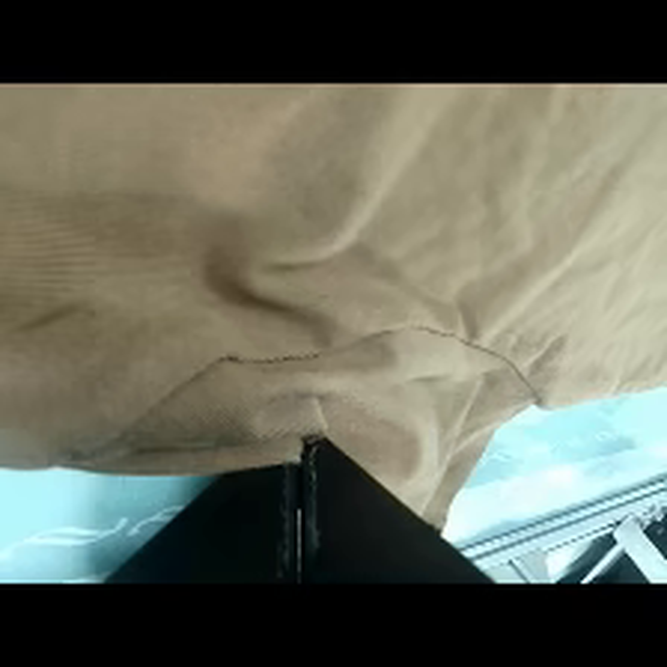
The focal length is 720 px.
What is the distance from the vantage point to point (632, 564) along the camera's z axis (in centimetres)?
53.3
